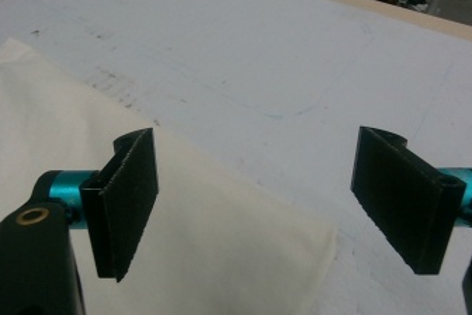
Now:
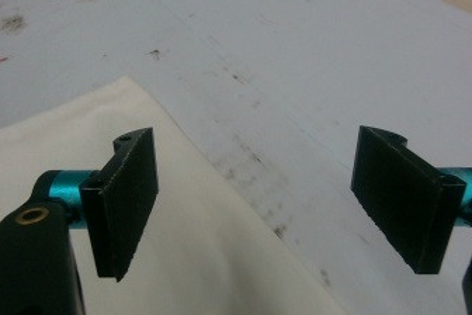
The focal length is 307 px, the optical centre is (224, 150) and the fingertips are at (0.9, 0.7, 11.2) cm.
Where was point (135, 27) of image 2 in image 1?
[18, 20]
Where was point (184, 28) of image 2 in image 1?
[59, 15]
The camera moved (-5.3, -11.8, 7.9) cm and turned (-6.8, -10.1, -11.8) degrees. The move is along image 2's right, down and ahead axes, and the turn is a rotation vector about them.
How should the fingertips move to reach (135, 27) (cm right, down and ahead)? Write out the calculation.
In image 1: (18, 20)
Lens distortion: small
Corrected for the turn = (18, 20) rotated by (6.8, 10.1, 11.8) degrees = (111, -45)
Disparity in y = -45 - 27 = -72 px
Pixels from centre = -45 - 150 = -195 px
Depth = (focal length × move down - pixels from centre × move ahead) / disparity = (307 × (-11.8) - (-195) × 7.9) / (-72) = (-3622.6 - (-1540.5)) / (-72) = -2082.1 / (-72) = 28.9 cm
Right of the camera = (x - centre x) × depth / focal length = (135 - 224) × 28.9 / 307 = -8.4 cm
Down from the camera = (y - centre y) × depth / focal length = (27 - 150) × 28.9 / 307 = -11.6 cm
From the fingertips = (right, down, depth) - fingertips = (-8.4, -11.6, 28.9) - (0.9, 0.7, 11.2) = (-9.3, -12.3, 17.7) cm
Between the fingers? no
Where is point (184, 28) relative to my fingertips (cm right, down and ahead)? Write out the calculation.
In image 1: (59, 15)
Lens distortion: small
Corrected for the turn = (59, 15) rotated by (6.8, 10.1, 11.8) degrees = (148, -46)
Disparity in y = -46 - 28 = -74 px
Pixels from centre = -46 - 150 = -196 px
Depth = (focal length × move down - pixels from centre × move ahead) / disparity = (307 × (-11.8) - (-196) × 7.9) / (-74) = (-3622.6 - (-1548.4)) / (-74) = -2074.2 / (-74) = 28.0 cm
Right of the camera = (x - centre x) × depth / focal length = (184 - 224) × 28.0 / 307 = -3.6 cm
Down from the camera = (y - centre y) × depth / focal length = (28 - 150) × 28.0 / 307 = -11.1 cm
From the fingertips = (right, down, depth) - fingertips = (-3.6, -11.1, 28.0) - (0.9, 0.7, 11.2) = (-4.5, -11.8, 16.8) cm
Between the fingers? no
